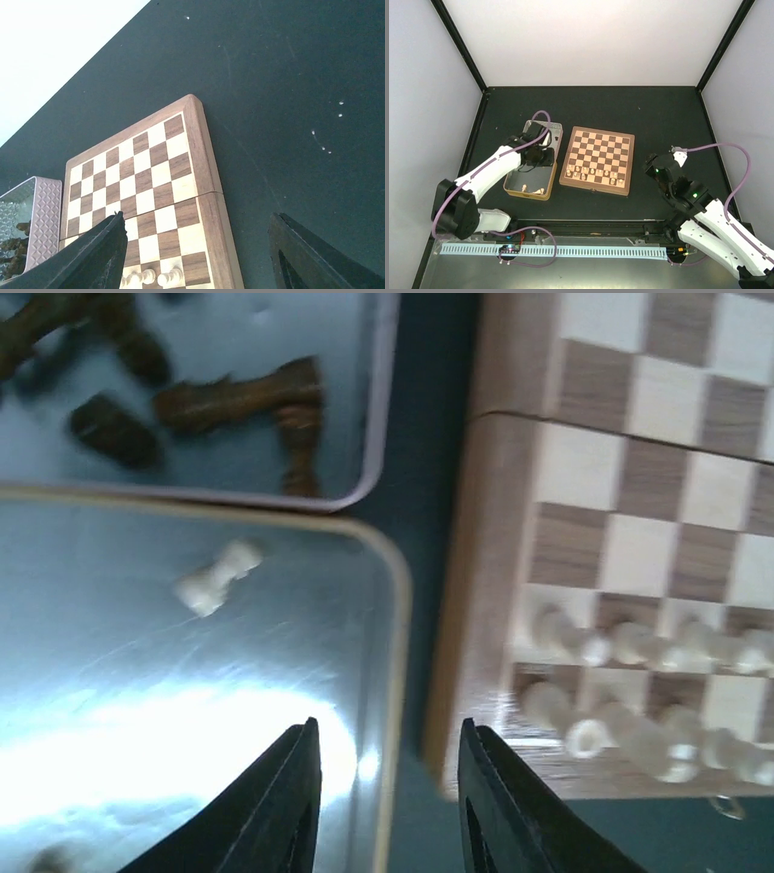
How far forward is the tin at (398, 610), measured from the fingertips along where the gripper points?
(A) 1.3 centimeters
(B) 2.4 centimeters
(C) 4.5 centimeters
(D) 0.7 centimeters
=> C
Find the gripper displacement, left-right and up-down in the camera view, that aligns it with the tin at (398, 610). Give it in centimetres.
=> 0.1 centimeters to the right and 0.8 centimeters up
